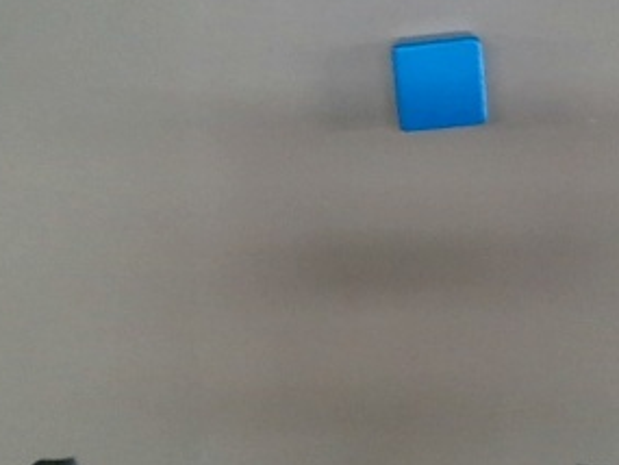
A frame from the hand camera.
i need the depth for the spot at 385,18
approx. 50.2 cm

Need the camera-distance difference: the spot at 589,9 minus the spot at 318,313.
approx. -8.2 cm

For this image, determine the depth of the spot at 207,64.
approx. 52.2 cm

